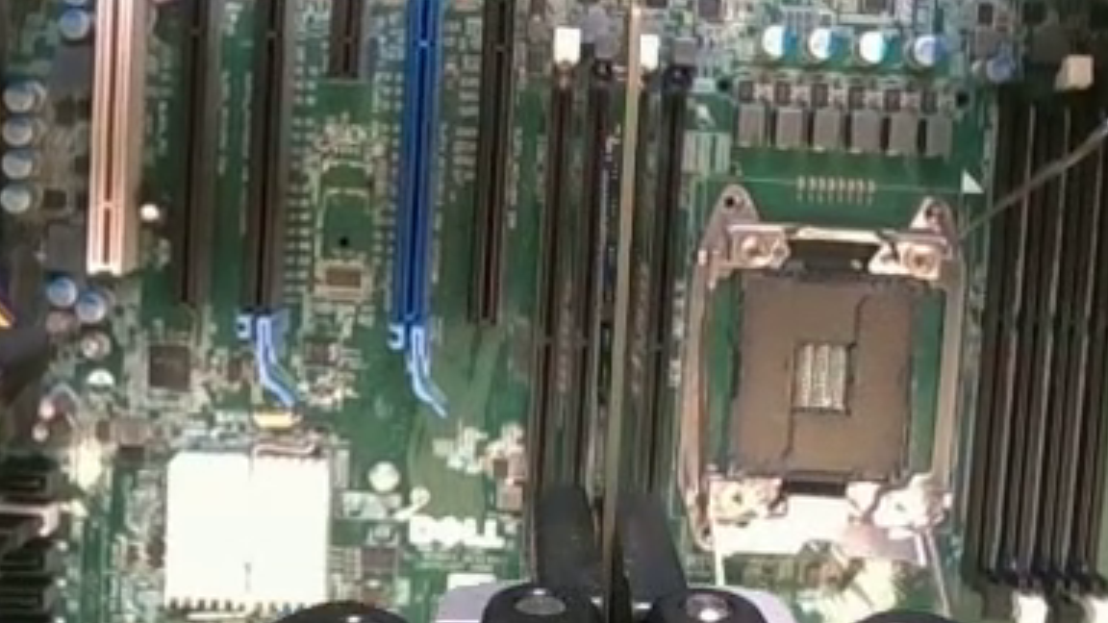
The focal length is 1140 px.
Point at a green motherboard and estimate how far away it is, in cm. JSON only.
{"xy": [465, 85], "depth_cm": 31.1}
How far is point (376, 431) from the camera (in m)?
0.32
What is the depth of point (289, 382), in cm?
31.5
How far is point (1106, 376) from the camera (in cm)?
31.5
